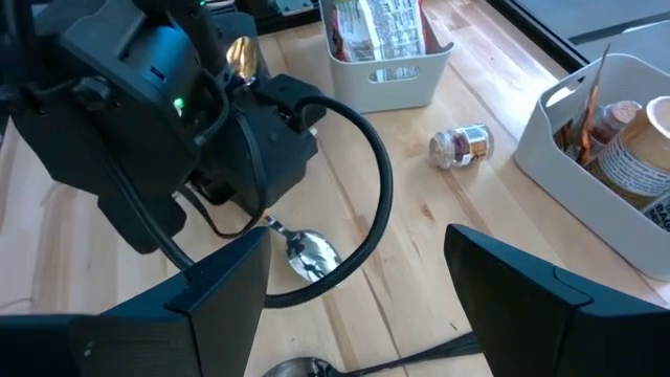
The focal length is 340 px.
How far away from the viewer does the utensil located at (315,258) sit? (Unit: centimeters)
30.7
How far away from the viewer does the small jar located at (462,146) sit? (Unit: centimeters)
34.6
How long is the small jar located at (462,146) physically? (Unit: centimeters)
6.5
